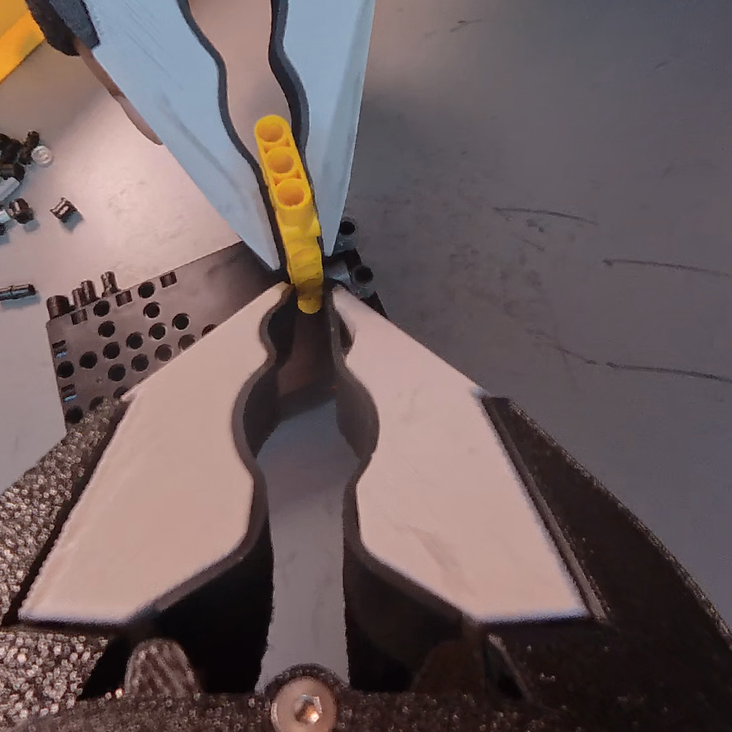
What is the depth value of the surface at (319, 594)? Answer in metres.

I'd estimate 0.170 metres.

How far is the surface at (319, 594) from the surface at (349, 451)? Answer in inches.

Roughly 1.7 inches in a straight line.

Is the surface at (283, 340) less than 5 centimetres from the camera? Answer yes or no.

no

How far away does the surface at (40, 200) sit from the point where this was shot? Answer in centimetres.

Estimated at 23.1 centimetres.

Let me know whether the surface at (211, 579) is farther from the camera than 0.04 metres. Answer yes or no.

yes

